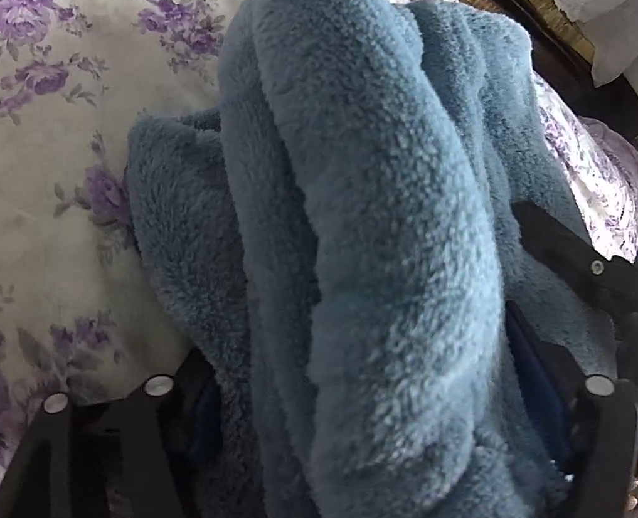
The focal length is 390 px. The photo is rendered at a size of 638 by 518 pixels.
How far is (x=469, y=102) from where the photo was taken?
0.102 m

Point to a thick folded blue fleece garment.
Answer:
(360, 189)

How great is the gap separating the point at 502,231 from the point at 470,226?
62mm

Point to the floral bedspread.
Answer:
(9,51)

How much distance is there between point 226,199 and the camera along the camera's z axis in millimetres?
102

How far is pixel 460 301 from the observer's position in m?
0.064

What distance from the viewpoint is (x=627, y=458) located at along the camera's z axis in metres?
0.049

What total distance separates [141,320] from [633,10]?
932 mm

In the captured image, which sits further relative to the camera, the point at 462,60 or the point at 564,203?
the point at 564,203

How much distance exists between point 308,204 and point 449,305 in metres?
0.032

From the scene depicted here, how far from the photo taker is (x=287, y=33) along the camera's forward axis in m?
0.069

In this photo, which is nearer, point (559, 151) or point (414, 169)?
point (414, 169)

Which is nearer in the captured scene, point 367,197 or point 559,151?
point 367,197

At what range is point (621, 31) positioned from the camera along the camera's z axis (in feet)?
1.694

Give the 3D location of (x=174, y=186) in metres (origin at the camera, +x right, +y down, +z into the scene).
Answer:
(-0.041, -0.019, 0.102)

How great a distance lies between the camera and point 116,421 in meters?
0.074

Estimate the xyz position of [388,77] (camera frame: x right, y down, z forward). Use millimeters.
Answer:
(12, -34, 65)

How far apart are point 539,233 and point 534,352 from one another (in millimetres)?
53

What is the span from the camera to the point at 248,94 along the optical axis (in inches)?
3.14
